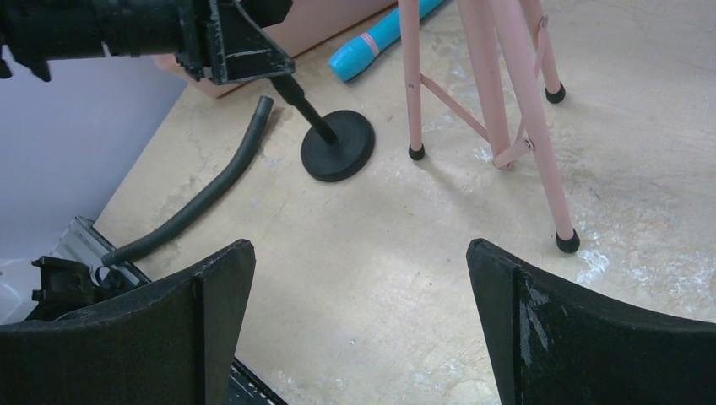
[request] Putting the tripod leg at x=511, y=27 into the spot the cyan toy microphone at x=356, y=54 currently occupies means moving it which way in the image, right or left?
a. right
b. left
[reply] b
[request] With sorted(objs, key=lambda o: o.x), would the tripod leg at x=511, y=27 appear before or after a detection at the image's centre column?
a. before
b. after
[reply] b
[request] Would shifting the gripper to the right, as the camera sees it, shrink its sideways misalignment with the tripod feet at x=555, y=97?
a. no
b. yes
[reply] b
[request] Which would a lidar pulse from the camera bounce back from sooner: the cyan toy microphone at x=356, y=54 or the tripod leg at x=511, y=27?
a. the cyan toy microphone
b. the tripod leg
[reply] b
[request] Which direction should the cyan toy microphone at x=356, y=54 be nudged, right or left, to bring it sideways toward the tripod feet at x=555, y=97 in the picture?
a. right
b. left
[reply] a
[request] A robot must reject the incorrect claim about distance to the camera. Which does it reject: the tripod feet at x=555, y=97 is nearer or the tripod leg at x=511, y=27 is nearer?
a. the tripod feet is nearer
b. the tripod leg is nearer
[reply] a
